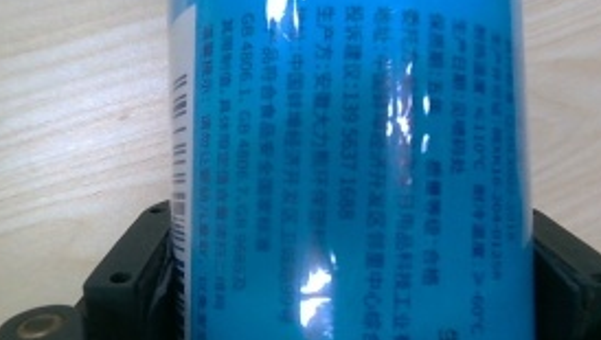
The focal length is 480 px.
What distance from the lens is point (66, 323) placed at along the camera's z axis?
0.211 ft

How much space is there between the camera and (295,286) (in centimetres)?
6.1

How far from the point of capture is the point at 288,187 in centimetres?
6.2

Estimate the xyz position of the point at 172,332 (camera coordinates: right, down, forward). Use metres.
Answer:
(-0.021, 0.027, 0.077)

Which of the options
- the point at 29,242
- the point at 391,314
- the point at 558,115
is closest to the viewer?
the point at 391,314

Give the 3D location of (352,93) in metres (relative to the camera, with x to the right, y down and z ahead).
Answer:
(0.007, -0.010, 0.063)

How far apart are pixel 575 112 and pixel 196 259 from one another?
177mm

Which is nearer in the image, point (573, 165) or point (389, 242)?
point (389, 242)

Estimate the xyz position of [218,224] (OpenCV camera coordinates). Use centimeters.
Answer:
(-1.2, 0.8, 6.6)

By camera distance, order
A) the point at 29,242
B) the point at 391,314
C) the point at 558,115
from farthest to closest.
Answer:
1. the point at 558,115
2. the point at 29,242
3. the point at 391,314

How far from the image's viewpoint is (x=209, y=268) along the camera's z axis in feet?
0.219

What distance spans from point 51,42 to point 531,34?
17.2 cm

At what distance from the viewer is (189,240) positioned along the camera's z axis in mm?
70

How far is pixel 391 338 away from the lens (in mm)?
60

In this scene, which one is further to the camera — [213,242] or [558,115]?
[558,115]

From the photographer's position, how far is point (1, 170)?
0.153m

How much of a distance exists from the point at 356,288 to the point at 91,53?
0.134m

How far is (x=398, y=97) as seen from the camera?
6.3 centimetres

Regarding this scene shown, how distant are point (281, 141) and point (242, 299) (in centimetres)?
2.2

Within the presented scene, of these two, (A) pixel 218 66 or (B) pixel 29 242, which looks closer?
(A) pixel 218 66

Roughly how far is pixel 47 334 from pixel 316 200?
0.133 ft

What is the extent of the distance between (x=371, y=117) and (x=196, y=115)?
0.026 meters

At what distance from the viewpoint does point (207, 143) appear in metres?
0.068
